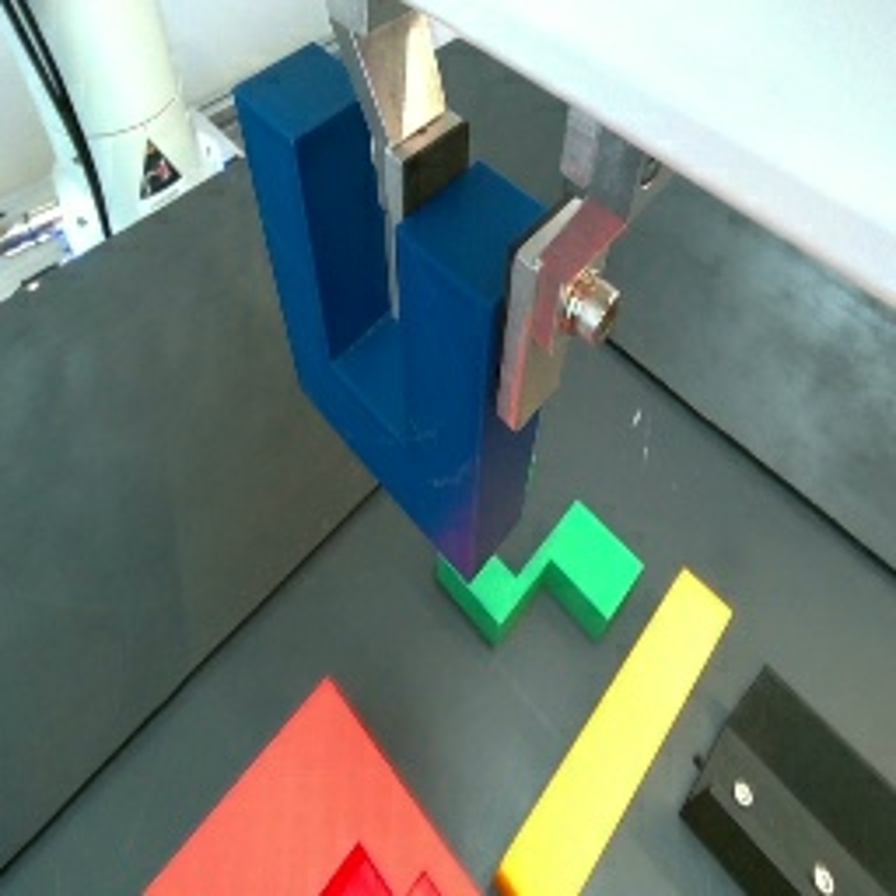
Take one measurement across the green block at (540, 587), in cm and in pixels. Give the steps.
True size ≈ 11.9 cm
Edge pixels: (469, 617), (628, 552)
Size in pixels = √((628 − 469)² + (617 − 552)²) = 172 px
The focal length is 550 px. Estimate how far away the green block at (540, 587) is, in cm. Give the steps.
Depth = focal length × true size / size in pixels = 550 × 11.9 / 172 = 38.1 cm
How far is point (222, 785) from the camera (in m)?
0.345
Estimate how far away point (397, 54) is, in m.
0.129
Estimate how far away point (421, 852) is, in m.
0.282
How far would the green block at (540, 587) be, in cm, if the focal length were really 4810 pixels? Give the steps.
Depth = focal length × true size / size in pixels = 4810 × 11.9 / 172 = 332.8 cm
